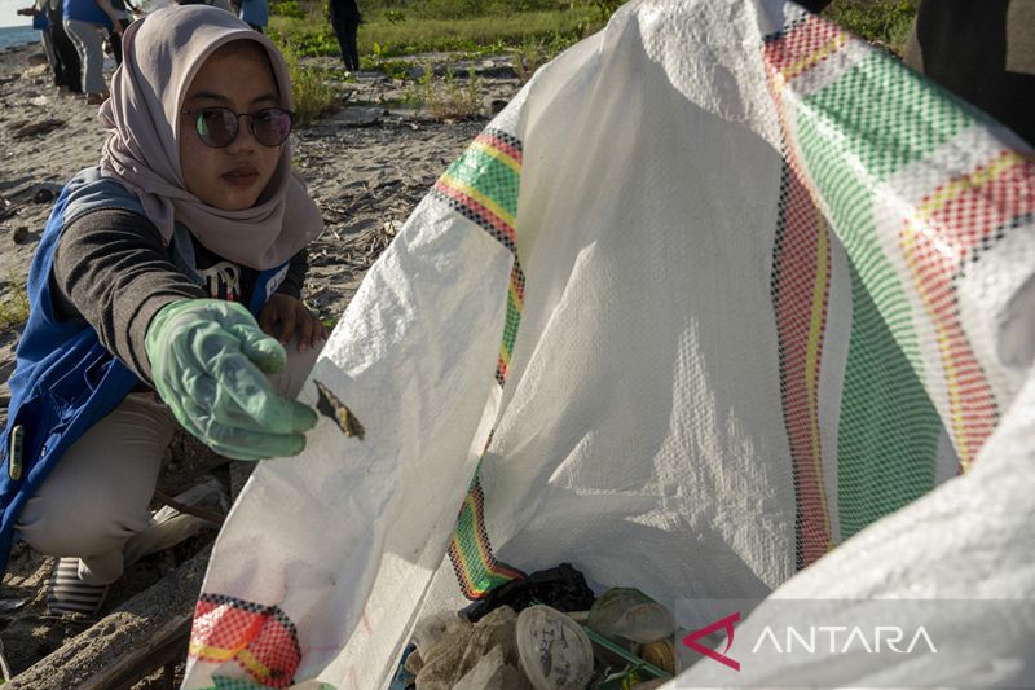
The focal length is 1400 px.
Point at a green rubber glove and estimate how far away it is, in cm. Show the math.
Pixel: (224, 379)
Edge pixels: (163, 307), (290, 455)
Size in pixels = √((290 − 163)² + (455 − 307)²) = 195 px
Physical size ≈ 18.7 cm
Distance from the camera = focal length × physical size ÷ size in pixels = 1400 × 18.7 ÷ 195 = 134.3 cm
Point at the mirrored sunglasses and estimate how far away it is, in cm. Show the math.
Pixel: (230, 126)
Edge pixels: (184, 114), (290, 126)
Size in pixels = √((290 − 184)² + (126 − 114)²) = 107 px
Physical size ≈ 15.5 cm
Distance from the camera = focal length × physical size ÷ size in pixels = 1400 × 15.5 ÷ 107 = 202.8 cm
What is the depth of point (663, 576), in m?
1.78
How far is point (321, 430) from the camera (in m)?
1.35
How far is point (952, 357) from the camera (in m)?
1.15
